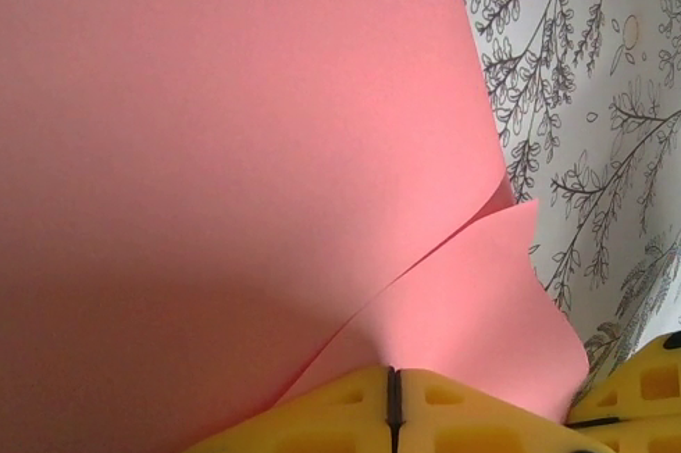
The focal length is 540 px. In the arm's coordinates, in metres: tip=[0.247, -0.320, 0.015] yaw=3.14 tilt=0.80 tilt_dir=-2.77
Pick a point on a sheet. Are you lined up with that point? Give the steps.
Sheet: pixel (184, 113)
Spot straight below the gripper: (383, 389)
Offset right in the image ~ -0.032 m
Offset up in the image ~ 0.049 m
Image right, in the arm's axes = (cos(yaw), sin(yaw)) = (cos(3.14), sin(3.14)) = (-1.000, 0.002)
Image up, in the arm's axes = (-sin(yaw), cos(yaw)) = (-0.002, -1.000)
Move = offset right * image right + offset up * image up = -0.032 * (-1.000, 0.002) + 0.049 * (-0.002, -1.000) = (0.032, -0.049) m
New position = tip + move = (0.247, -0.320) + (0.032, -0.049) = (0.279, -0.369) m
Length of the move = sqrt(0.032**2 + (-0.049)**2) = 0.059 m
Lined up (within 0.02 m)? 0.059 >= 0.02, so no
